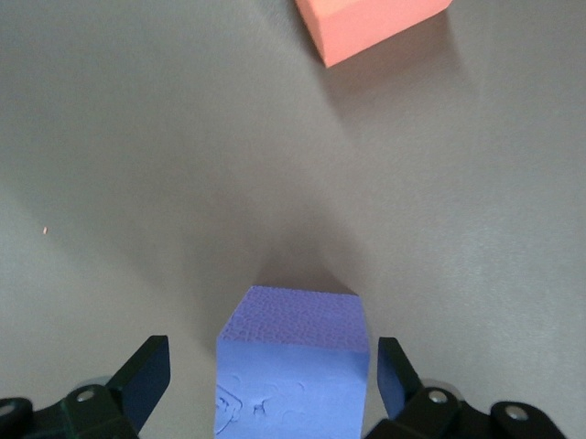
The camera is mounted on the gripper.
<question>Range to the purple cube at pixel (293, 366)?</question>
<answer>approximately 13.4 centimetres</answer>
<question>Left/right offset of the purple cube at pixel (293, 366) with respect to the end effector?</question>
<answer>right 0.9 centimetres</answer>
